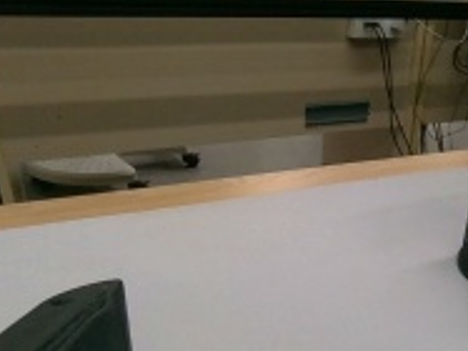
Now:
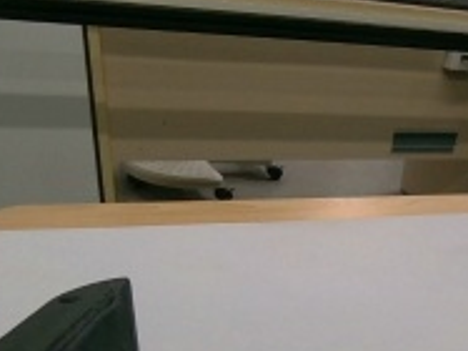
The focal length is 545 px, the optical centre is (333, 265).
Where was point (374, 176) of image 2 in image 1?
[294, 154]
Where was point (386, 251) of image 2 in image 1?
[276, 228]
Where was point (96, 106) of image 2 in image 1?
out of view
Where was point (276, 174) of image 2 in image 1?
[193, 161]
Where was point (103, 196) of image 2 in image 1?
[2, 202]
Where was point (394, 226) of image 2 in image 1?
[285, 201]
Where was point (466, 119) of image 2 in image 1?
[376, 87]
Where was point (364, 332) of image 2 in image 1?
[246, 315]
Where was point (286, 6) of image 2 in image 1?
out of view
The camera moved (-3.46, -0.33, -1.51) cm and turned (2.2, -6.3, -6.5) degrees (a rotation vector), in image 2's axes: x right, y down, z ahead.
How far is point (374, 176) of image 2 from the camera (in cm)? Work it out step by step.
Same point in image 1: (294, 154)
Lens distortion: small
Corrected for the turn = (294, 154) rotated by (-2.2, 6.3, 6.5) degrees = (365, 175)
Shift in x = 365 - 374 = -9 px, too small to triangulate
Depth ~ 240.0 cm
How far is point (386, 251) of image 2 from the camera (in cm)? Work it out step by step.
Same point in image 1: (276, 228)
Lens distortion: small
Corrected for the turn = (276, 228) rotated by (-2.2, 6.3, 6.5) degrees = (339, 246)
Shift in x = 339 - 386 = -47 px
Pixels from centre = 339 - 333 = 6 px
Depth = (focal length * move right - pixels from centre * move ahead) / shift = (545 * (-3.46) - 6 * (-1.51)) / (-47) = (-1885.7 - (-9.06)) / (-47) = -1876.64 / (-47) = 39.9 cm
